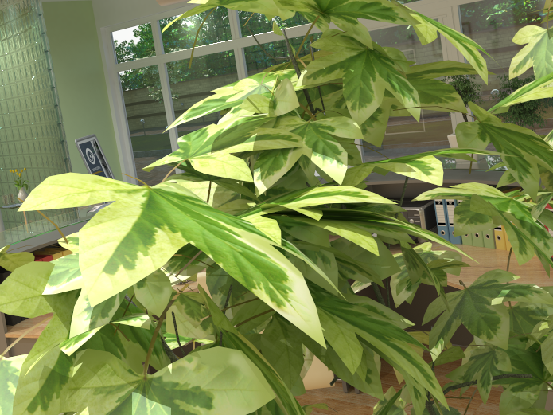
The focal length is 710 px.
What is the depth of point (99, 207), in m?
4.374
